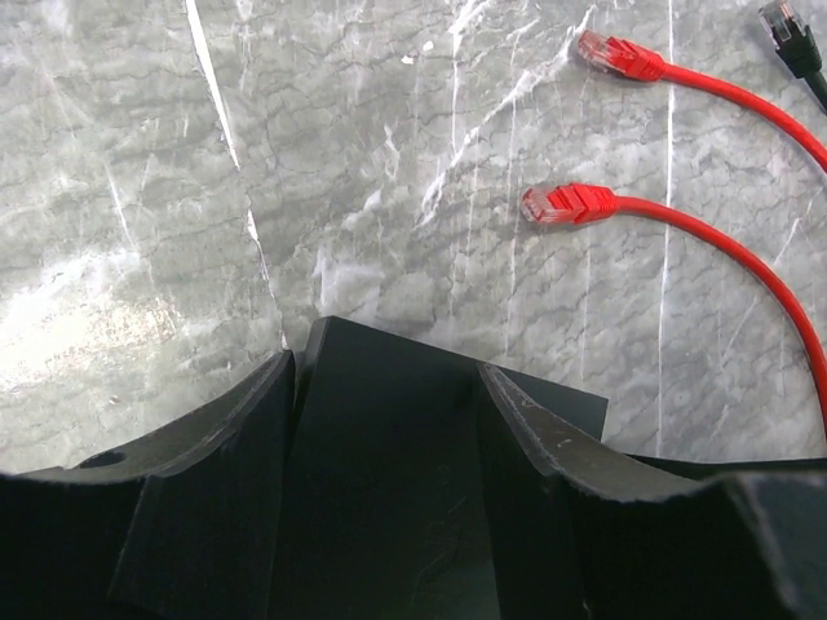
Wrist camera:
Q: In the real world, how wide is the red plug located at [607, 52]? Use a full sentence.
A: The true width of the red plug located at [607, 52] is 13 mm.
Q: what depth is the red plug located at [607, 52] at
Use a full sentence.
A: Judging by eye, the red plug located at [607, 52] is 207 mm from the camera.
